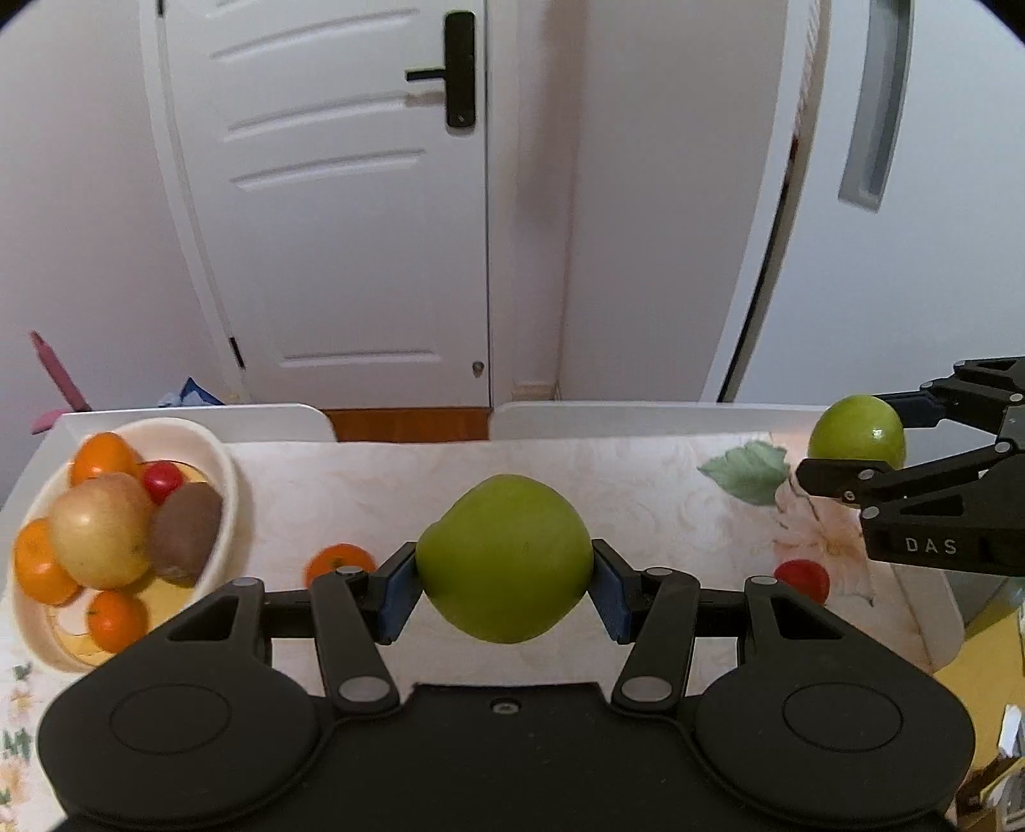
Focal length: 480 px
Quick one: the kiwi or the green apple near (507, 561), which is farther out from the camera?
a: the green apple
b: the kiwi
b
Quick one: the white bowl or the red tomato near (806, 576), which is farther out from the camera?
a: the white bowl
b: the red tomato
a
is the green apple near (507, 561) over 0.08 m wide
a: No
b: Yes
a
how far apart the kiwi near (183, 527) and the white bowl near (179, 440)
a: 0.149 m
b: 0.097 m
b
